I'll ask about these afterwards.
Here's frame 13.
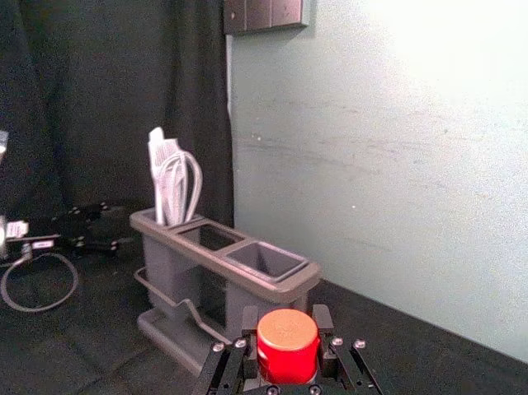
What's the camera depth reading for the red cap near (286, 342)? 12.5 cm
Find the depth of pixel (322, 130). 85.4 cm
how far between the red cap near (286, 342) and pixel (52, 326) 44.4 cm
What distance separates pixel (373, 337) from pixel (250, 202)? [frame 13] 69.6 cm
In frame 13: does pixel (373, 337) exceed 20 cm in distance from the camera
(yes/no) yes
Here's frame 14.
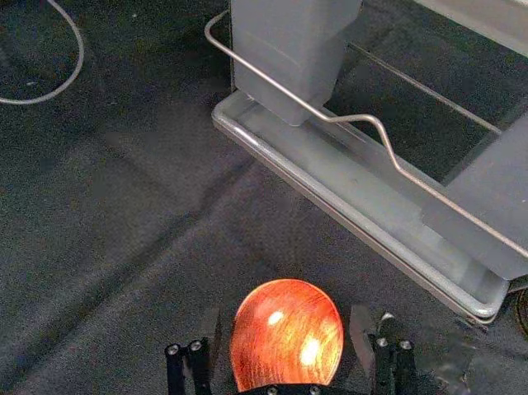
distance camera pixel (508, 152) 13.0 cm
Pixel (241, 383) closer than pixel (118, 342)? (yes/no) yes
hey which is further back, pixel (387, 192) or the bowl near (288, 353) pixel (387, 192)
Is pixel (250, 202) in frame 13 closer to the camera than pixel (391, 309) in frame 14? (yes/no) no
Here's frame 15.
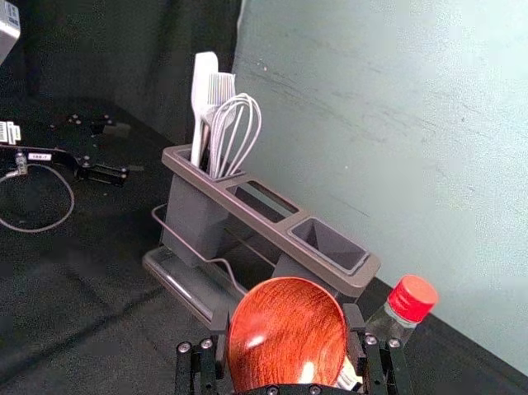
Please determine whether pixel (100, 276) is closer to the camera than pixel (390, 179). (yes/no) yes
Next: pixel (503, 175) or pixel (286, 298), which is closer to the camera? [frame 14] pixel (503, 175)
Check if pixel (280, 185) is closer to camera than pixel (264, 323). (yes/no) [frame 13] no
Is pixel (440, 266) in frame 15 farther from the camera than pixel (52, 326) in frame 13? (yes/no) yes
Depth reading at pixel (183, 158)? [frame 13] 36.2 cm
